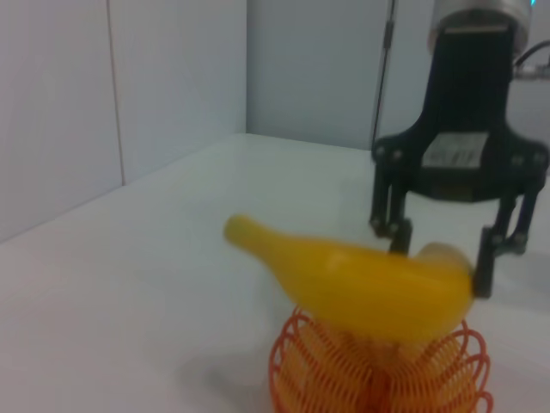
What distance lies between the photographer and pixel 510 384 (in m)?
0.40

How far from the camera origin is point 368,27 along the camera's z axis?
95.4cm

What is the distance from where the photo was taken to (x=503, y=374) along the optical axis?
40.8cm

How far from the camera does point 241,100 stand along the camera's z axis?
106.9cm

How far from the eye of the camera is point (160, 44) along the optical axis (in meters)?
0.78

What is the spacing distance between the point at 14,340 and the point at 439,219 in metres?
0.51

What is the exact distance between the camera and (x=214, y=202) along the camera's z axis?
28.32 inches

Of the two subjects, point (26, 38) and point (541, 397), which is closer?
point (541, 397)

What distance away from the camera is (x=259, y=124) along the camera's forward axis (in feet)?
3.64

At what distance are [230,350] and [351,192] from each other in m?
0.40

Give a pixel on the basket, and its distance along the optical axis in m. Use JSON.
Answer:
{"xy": [378, 374], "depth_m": 0.355}

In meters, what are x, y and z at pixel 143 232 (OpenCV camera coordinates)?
(-0.149, 0.028, 0.626)

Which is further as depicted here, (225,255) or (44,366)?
(225,255)

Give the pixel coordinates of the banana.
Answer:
(361, 287)

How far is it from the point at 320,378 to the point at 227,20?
76.4 cm

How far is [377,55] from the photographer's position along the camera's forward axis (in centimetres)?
96.4

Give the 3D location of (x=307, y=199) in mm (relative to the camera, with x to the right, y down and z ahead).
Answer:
(54, -14, 739)

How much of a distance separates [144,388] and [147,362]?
28 millimetres

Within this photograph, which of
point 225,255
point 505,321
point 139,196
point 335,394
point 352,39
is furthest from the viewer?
point 352,39
